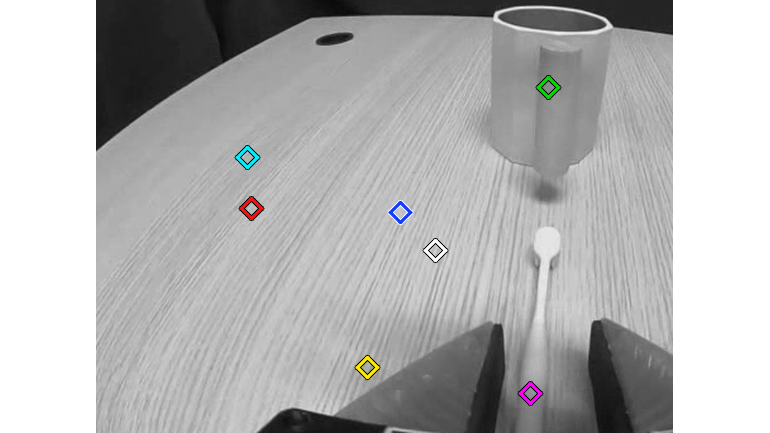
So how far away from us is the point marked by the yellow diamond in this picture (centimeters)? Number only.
15.9
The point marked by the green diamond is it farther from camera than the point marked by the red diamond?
Nope.
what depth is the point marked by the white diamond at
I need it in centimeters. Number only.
19.9
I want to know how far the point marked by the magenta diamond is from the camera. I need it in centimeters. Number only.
12.9
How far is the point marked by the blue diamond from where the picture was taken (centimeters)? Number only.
22.4
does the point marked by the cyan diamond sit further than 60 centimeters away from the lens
Nope.
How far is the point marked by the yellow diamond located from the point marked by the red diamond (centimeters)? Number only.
13.6
